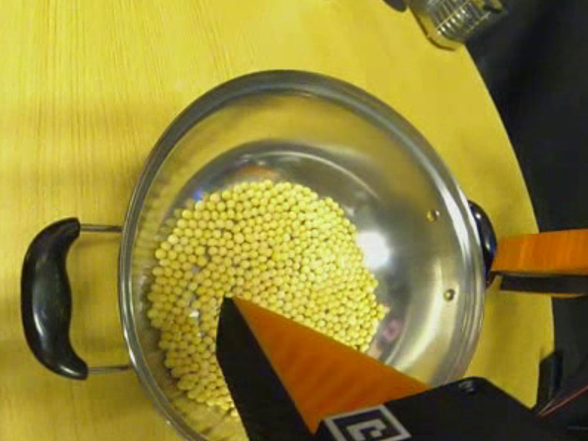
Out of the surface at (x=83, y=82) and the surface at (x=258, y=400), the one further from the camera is the surface at (x=83, y=82).
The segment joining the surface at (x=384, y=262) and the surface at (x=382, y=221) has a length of 3.4 cm.
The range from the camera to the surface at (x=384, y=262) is 34.7 cm.
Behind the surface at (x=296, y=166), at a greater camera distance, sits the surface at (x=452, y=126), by 19.7 cm.
